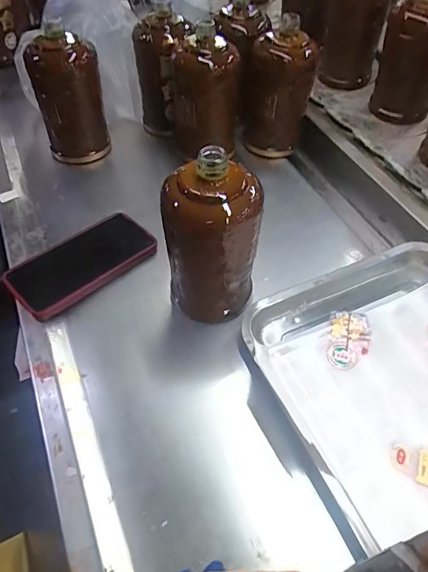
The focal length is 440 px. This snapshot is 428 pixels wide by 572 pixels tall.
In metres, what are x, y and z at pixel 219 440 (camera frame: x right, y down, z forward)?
(0.006, 0.145, 0.415)

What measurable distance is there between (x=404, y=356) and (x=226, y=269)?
0.662 ft

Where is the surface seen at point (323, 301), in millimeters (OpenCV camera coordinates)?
(120, 17, 484)

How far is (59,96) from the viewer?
600mm

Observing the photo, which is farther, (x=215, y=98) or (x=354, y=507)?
(x=215, y=98)

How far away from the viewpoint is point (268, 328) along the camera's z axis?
46.9cm

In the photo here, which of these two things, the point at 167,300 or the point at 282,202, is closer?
the point at 167,300

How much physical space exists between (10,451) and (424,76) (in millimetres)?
1178

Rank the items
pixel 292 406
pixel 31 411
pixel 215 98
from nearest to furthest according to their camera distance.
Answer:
pixel 292 406 < pixel 215 98 < pixel 31 411

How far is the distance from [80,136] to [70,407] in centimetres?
40.7

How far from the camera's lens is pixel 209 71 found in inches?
22.54

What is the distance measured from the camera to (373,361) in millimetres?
443

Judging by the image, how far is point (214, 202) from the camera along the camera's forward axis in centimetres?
37.7

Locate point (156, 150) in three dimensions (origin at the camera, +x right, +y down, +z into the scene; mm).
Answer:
(-95, -225, 736)

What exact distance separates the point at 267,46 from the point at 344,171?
209 millimetres

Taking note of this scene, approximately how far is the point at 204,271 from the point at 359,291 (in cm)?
18.3

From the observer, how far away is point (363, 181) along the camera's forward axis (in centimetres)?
63.6

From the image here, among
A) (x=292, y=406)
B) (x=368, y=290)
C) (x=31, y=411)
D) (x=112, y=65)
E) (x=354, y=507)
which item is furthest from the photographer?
(x=31, y=411)

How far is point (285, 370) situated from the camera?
426 mm

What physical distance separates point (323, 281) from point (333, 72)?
1.606 feet

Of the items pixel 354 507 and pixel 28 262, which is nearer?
pixel 354 507

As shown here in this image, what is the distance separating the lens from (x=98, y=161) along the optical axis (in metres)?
0.68

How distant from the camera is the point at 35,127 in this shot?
789mm
